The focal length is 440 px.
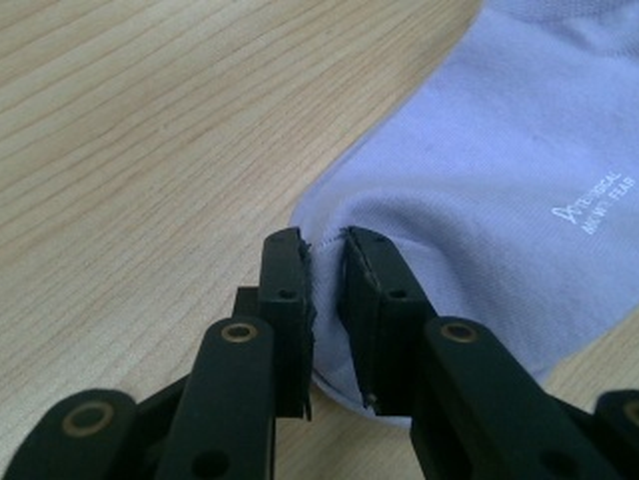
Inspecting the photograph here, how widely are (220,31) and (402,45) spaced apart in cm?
6.6

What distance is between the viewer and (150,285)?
11.7 cm

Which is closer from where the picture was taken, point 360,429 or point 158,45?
point 360,429

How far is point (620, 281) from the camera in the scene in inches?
4.00

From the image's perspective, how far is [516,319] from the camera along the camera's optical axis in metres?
0.099

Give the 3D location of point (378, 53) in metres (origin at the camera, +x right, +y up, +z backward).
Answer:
(0.021, 0.067, -0.157)

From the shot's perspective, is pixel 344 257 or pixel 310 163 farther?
pixel 310 163

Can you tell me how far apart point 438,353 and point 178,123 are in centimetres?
10.9

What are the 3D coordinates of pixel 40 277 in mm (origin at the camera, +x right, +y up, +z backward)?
(-77, -10, -113)

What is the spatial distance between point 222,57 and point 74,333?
0.330 feet

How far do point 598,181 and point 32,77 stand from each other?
174 millimetres

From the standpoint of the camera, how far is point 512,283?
0.324ft

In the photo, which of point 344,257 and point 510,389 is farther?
point 344,257

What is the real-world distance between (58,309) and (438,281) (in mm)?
99

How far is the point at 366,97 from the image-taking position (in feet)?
0.491

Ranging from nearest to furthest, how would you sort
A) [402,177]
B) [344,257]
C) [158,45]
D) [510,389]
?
[510,389], [344,257], [402,177], [158,45]

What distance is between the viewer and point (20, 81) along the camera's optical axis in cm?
13.2

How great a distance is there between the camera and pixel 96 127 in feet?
0.428

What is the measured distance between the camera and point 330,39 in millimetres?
156

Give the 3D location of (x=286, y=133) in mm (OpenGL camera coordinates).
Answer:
(-11, 35, -140)

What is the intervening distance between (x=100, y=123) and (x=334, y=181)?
7.6 cm

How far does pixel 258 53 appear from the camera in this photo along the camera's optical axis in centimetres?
15.0

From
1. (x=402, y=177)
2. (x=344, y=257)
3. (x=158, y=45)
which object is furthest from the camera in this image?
(x=158, y=45)
